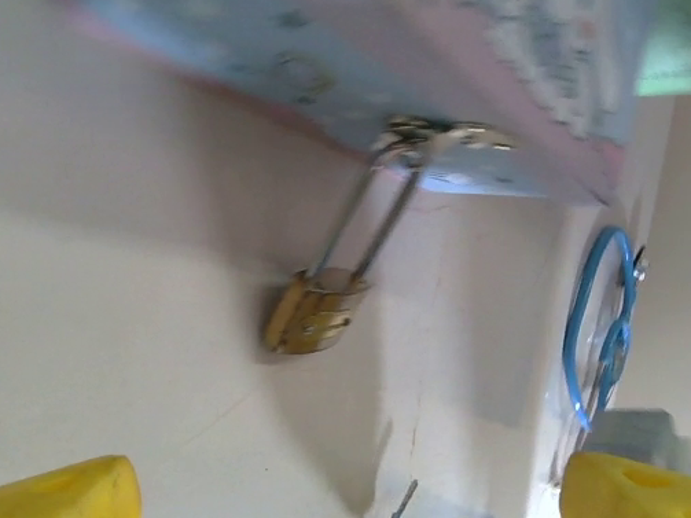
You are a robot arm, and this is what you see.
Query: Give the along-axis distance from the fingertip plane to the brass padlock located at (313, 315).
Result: Approximately 0.072 m.
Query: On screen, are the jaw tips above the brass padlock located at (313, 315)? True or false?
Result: False.
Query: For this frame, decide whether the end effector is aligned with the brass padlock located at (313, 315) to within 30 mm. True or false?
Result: True.
